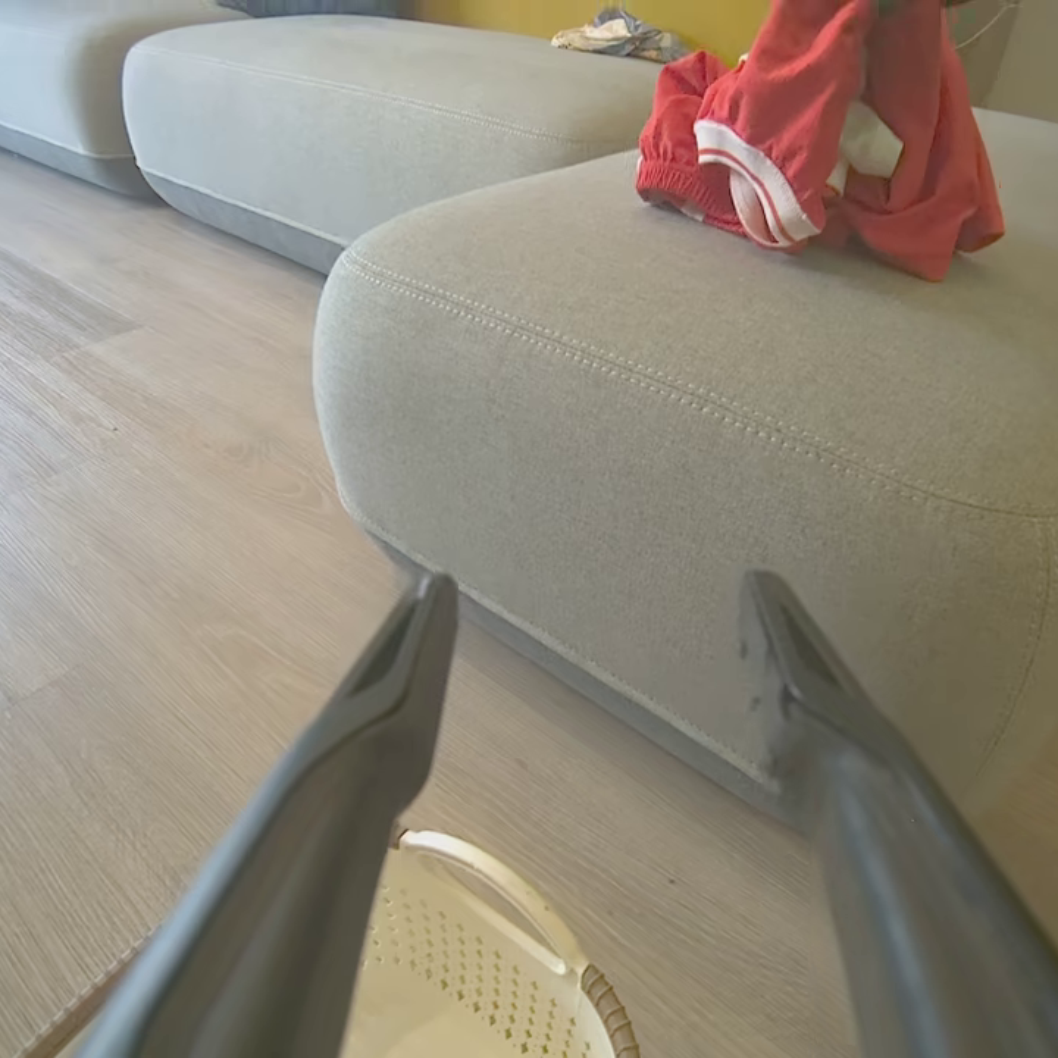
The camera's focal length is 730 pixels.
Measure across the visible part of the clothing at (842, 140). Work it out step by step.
True size ≈ 21.3 cm
Opposite edges: (639, 140), (982, 140)
Size in the image = 982 - 639 = 343 px
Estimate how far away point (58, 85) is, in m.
1.385
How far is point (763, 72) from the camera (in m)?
0.392
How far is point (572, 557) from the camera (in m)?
0.468
